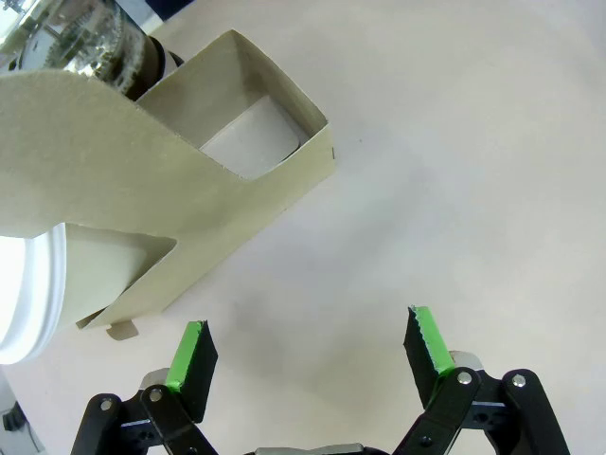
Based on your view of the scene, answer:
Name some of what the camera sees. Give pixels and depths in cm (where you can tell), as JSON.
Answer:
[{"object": "clear glass vessel", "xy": [90, 47]}, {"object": "brown cardboard carrier", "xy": [204, 204], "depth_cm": 15.6}]

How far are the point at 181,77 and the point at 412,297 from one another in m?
0.207

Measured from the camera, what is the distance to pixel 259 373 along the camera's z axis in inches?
9.41

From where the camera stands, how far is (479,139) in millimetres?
233

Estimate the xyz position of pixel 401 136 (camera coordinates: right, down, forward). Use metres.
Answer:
(0.074, -0.071, 0.241)

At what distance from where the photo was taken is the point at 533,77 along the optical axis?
0.754 feet

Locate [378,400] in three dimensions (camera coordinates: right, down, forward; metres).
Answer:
(0.055, 0.122, 0.226)

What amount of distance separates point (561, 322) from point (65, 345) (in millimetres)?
441

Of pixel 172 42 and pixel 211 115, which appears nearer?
pixel 211 115

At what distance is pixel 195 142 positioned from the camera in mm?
251

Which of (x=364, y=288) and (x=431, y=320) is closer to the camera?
(x=431, y=320)

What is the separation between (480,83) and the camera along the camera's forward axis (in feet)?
0.775

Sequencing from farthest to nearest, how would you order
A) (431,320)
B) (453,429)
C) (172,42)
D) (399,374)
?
1. (172,42)
2. (399,374)
3. (431,320)
4. (453,429)

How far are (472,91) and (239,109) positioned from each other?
0.614 feet

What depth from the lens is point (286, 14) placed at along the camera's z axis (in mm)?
264

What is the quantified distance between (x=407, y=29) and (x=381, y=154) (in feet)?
0.396

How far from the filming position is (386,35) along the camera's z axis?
250 mm

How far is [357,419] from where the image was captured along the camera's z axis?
22.6 cm
